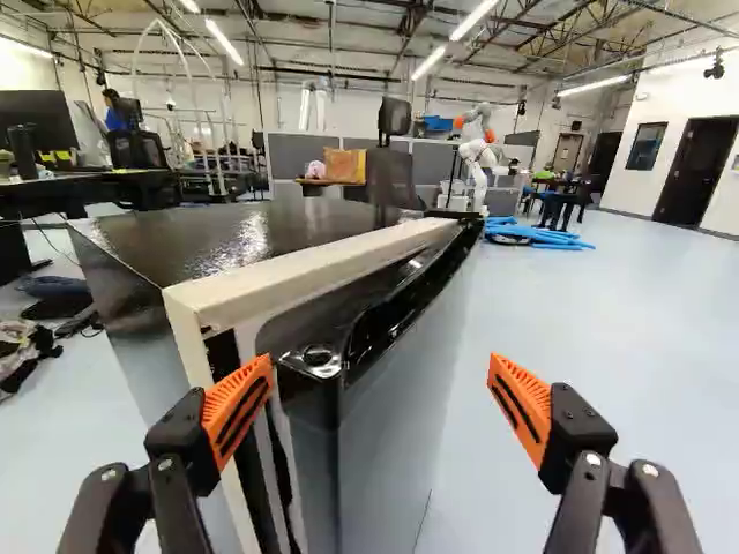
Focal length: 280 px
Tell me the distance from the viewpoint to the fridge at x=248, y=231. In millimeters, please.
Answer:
336 mm
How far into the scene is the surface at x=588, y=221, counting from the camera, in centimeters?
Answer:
543.7 cm
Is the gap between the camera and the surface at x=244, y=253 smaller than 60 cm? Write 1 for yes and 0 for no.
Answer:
1
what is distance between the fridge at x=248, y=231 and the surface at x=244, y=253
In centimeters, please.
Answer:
8.7 cm
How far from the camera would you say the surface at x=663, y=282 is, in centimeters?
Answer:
257.8 cm
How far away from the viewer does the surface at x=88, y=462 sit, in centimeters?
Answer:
84.0 cm
